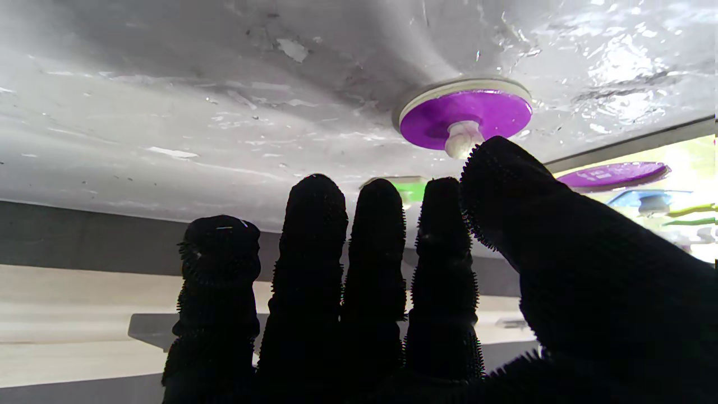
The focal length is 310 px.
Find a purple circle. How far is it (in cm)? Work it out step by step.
Pixel: (500, 110)
Edge pixels: (400, 130), (529, 106)
Apparent span = √((529 − 400)² + (130 − 106)²) = 131 px
Physical span ≈ 4.1 cm
Depth = focal length × physical span ÷ apparent span = 310 × 4.1 ÷ 131 = 9.7 cm
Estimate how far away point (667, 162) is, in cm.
12.7
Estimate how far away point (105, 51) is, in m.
0.08
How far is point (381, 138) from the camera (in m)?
0.12
